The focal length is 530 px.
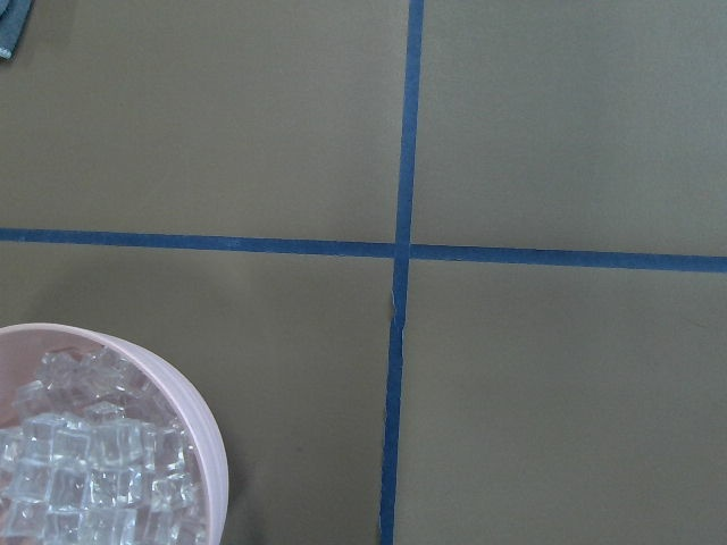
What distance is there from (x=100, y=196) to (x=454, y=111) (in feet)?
0.878

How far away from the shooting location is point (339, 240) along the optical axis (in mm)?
365

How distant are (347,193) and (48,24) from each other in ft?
0.911

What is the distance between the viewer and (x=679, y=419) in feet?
1.073

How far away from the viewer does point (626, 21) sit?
0.346 m

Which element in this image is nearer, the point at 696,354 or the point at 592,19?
the point at 696,354

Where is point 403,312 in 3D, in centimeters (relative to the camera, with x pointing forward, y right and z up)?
(35.6, 2.6, -2.9)

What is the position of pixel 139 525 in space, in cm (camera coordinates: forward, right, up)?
(31.8, -13.7, -15.5)

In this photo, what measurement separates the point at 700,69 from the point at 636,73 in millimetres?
39

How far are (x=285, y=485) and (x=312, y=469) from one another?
2.2cm

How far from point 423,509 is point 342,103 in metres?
0.282

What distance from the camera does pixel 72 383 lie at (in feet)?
1.113

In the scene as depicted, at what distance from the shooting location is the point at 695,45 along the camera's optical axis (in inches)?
13.33

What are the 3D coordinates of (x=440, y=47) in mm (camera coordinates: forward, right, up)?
(363, 52, 155)

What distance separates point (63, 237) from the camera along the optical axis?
39.7 centimetres

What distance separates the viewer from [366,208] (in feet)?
1.194

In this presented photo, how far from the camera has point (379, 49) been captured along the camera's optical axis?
1.212 ft

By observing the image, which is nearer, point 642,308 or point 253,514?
point 642,308

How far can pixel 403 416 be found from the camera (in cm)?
35.2

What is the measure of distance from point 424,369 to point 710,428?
0.589 ft

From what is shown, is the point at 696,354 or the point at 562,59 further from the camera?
the point at 562,59
